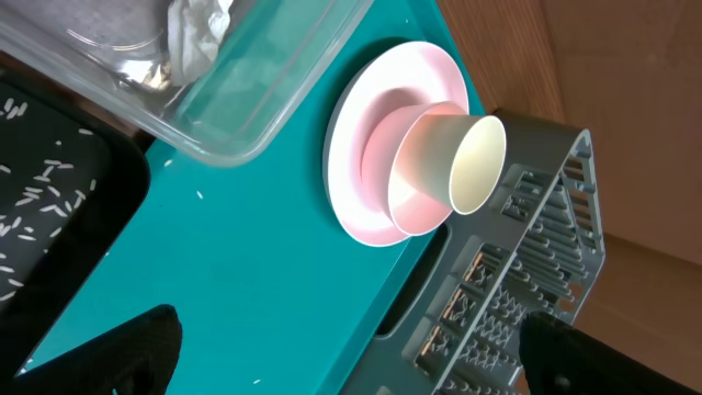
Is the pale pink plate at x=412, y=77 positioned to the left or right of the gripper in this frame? right
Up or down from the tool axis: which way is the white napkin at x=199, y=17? up
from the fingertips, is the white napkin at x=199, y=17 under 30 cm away yes
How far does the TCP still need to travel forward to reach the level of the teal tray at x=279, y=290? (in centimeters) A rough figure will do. 17 cm
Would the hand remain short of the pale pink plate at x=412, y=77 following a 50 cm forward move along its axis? no
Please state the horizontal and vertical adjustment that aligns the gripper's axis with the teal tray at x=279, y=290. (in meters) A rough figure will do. left by 0.06 m; down by 0.13 m
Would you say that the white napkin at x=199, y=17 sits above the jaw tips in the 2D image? yes
